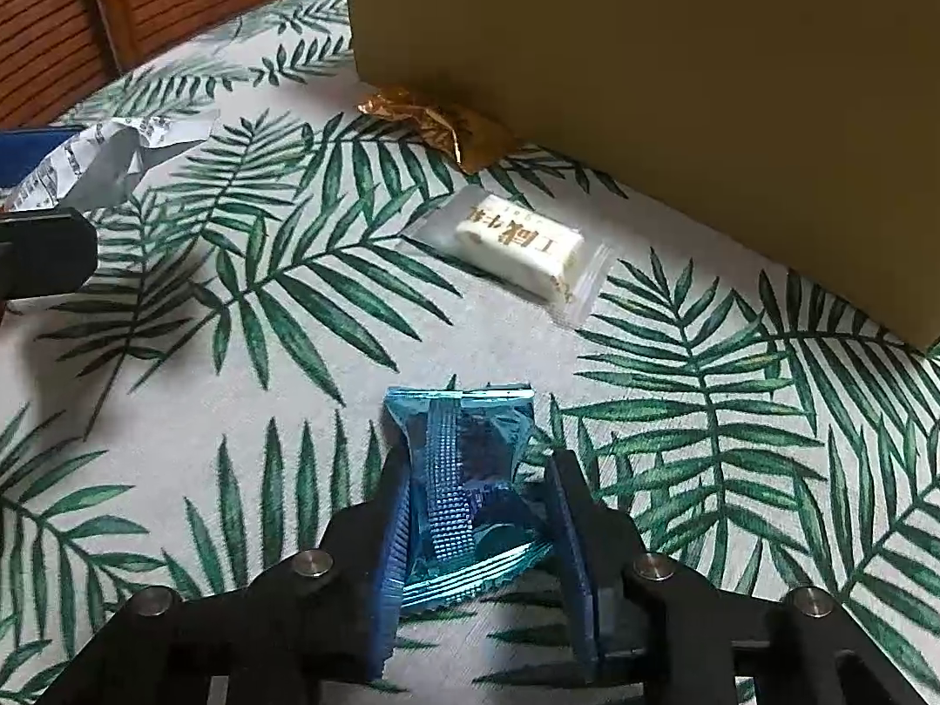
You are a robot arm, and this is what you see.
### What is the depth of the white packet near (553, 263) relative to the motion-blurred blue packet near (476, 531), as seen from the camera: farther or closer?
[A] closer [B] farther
[B] farther

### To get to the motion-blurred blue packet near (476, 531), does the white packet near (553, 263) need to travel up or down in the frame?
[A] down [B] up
[A] down

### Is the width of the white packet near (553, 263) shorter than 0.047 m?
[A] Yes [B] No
[A] Yes

